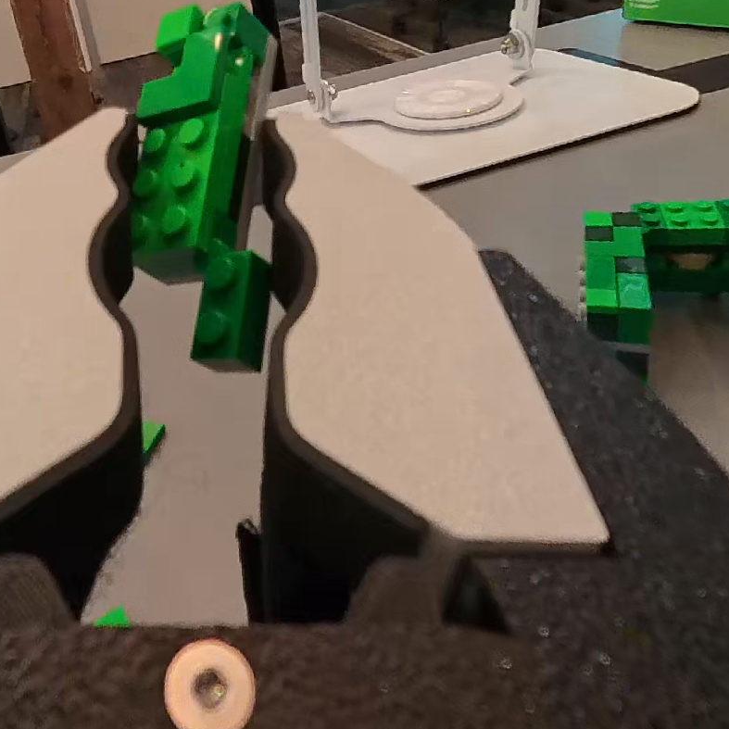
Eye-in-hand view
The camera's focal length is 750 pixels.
So how far is the white stand at (467, 101) from the green lego assembly at (182, 193)? Tell me briefly. Answer: ~36.2cm
If I drew a straight line from the spot at (390, 510) to the spot at (360, 669), how long would it be? Tell me briefly. Answer: Somewhere around 1.6cm.
Tell me the distance from the camera to the spot at (360, 669). Tell me briefly. Answer: 5.9cm or so.
The spot at (365, 502) to the spot at (206, 447), how far? Tell me briefly. Answer: About 17.7cm.
Which has the larger distance to the camera, the spot at (365, 502) or the white stand at (467, 101)? Tell me briefly. Answer: The white stand at (467, 101) is further.
The green lego assembly at (182, 193) or the spot at (390, 510): which one is farther away from the camera? Tell me briefly. Answer: The green lego assembly at (182, 193) is further.
